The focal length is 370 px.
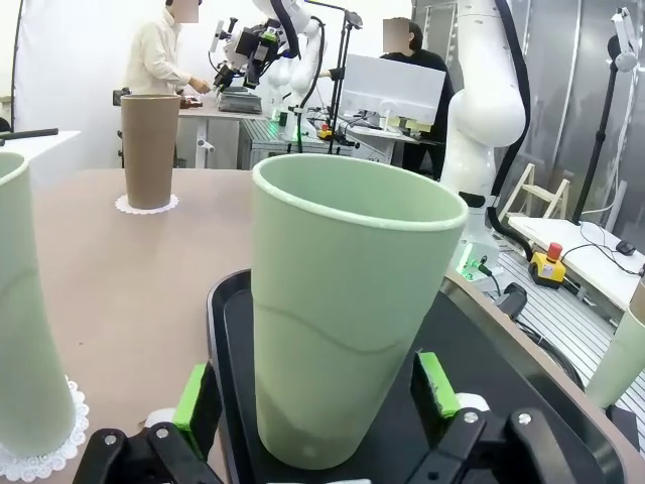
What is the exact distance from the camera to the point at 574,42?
81.37 inches

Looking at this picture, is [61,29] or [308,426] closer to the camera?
[308,426]

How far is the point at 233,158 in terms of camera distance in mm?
2742

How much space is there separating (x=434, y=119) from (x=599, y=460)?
215.2 cm

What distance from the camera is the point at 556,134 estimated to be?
2.472 m

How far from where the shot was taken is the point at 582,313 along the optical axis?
0.674 m

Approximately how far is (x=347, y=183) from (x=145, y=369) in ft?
0.622

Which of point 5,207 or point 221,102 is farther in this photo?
point 221,102

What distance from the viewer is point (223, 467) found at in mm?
175

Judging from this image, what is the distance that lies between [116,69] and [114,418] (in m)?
2.690

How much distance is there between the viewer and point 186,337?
271 mm

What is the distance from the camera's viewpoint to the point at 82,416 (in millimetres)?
178

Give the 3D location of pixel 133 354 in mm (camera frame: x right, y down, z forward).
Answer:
(-139, 81, 240)

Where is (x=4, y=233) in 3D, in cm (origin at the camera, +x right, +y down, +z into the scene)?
(-12.1, -0.5, 10.3)

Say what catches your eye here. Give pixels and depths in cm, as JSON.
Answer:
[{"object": "lacy white coaster", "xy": [40, 460], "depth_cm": 13.8}]

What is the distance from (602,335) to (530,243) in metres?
0.344

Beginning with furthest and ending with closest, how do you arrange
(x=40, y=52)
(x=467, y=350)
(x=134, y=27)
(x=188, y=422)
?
(x=134, y=27) → (x=40, y=52) → (x=467, y=350) → (x=188, y=422)

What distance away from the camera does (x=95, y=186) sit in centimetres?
53.4
